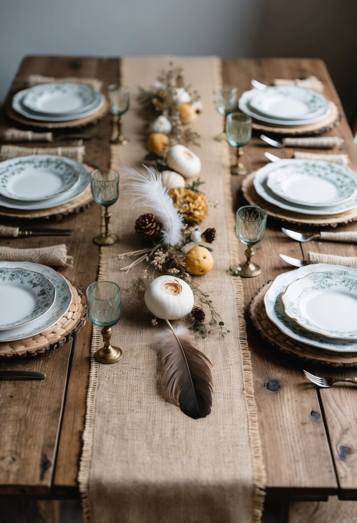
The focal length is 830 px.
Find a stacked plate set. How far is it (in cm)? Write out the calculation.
Location: (57, 102)
Edge pixels: (11, 104), (103, 99)
Size in the image = √((103 − 11)² + (104 − 99)²) = 92 px
Actual size ≈ 29.0 cm
Distance = focal length × actual size / size in the image = 830 × 29.0 / 92 = 261.6 cm
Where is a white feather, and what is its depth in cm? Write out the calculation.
Location: (155, 201)
Edge pixels: (130, 167), (179, 240)
Size in the image = √((179 − 130)² + (240 − 167)²) = 88 px
Actual size ≈ 21.5 cm
Distance = focal length × actual size / size in the image = 830 × 21.5 / 88 = 202.8 cm
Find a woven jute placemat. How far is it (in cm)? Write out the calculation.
Location: (58, 124)
Edge pixels: (11, 119), (104, 116)
Size in the image = √((104 − 11)² + (119 − 116)²) = 93 px
Actual size ≈ 28.5 cm
Distance = focal length × actual size / size in the image = 830 × 28.5 / 93 = 254.4 cm
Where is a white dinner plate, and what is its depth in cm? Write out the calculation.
Location: (49, 117)
Edge pixels: (12, 108), (98, 109)
Size in the image = √((98 − 12)² + (109 − 108)²) = 86 px
Actual size ≈ 26.5 cm
Distance = focal length × actual size / size in the image = 830 × 26.5 / 86 = 255.8 cm
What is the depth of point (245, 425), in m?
1.70
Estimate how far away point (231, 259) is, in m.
2.06
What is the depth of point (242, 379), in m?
1.77
